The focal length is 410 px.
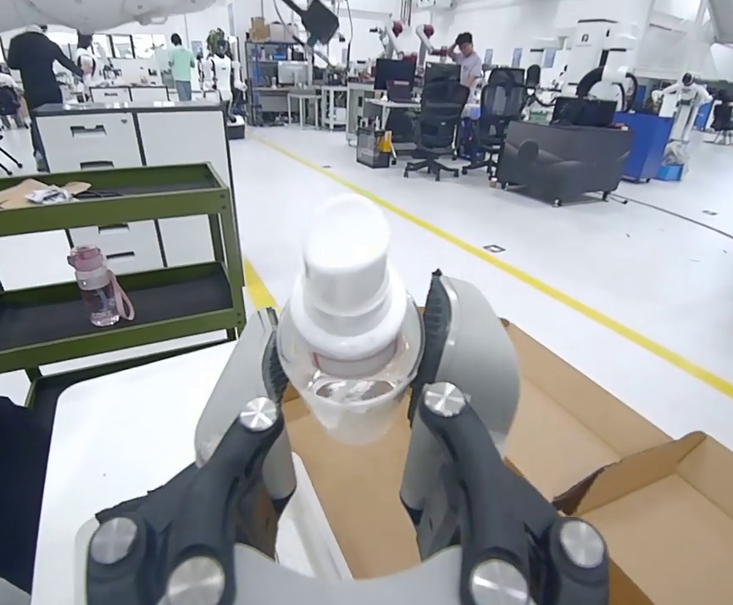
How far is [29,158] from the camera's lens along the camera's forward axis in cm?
390.9

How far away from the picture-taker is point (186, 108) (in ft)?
5.313

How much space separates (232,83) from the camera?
5.422 meters

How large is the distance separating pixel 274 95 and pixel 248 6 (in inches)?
48.39

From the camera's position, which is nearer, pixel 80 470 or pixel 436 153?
pixel 80 470

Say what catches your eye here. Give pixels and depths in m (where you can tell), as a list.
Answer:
- white cap [347, 246]
- bottle [351, 380]: 0.102 m
- green cart [49, 260]: 2.191 m

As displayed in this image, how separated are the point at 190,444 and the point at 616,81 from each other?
12.979ft

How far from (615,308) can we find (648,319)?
0.152 metres

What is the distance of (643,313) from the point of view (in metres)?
1.866

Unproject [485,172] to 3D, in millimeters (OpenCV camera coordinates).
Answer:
(1298, -1428, 4402)

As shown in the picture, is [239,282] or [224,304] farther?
[224,304]

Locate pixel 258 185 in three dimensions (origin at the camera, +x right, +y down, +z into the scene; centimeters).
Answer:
(-97.8, -104.7, 363.9)

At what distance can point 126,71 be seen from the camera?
4628 millimetres

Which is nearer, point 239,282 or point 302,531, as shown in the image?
point 302,531

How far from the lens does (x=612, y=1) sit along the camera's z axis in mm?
4920

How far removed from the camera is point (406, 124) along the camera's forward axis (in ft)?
13.859

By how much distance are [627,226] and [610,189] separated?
741mm

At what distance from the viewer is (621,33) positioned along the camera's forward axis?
3108mm
